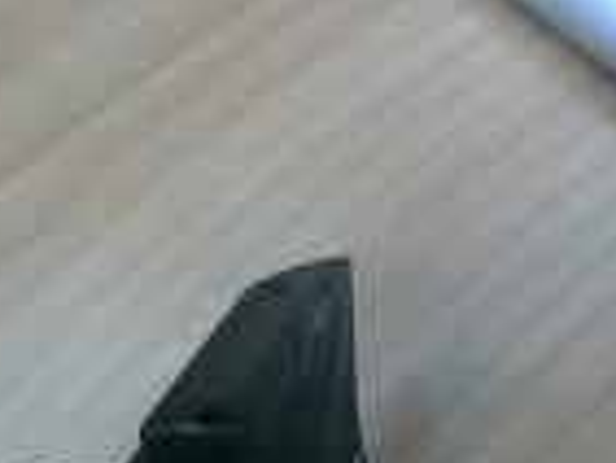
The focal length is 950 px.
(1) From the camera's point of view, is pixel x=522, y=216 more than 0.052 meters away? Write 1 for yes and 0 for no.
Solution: 1
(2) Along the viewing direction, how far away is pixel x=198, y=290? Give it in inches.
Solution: 4.9 inches
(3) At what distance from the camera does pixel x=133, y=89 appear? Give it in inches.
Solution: 5.6 inches
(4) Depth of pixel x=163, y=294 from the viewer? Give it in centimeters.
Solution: 12.6 centimeters
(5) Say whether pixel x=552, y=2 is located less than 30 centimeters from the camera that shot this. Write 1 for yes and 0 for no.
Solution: 1
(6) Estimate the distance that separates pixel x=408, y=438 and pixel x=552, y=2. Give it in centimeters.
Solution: 6.3 centimeters
